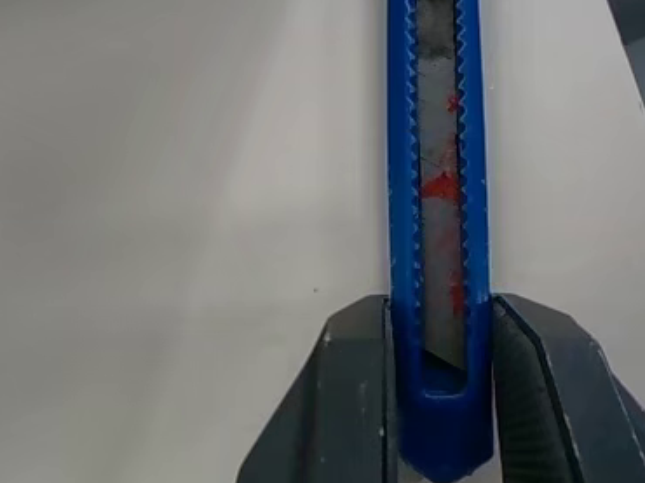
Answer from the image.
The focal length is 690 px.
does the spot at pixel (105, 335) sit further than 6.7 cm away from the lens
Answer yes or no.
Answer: Yes
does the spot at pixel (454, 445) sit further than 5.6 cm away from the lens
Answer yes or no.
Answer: Yes
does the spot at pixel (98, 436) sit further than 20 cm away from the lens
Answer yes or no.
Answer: No
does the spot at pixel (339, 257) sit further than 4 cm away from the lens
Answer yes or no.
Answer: Yes
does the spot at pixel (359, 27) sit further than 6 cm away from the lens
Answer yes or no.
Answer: Yes
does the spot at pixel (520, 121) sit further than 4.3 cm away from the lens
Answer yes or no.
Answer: Yes
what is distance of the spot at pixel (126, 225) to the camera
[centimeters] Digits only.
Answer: 10.6
